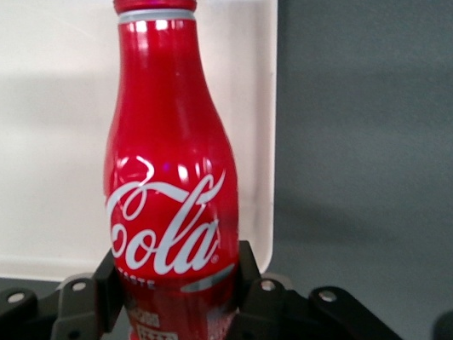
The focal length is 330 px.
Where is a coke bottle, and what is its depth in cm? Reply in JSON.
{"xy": [169, 169], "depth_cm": 9.8}
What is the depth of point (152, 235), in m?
0.10
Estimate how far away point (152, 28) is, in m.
0.10
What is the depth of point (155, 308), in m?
0.11
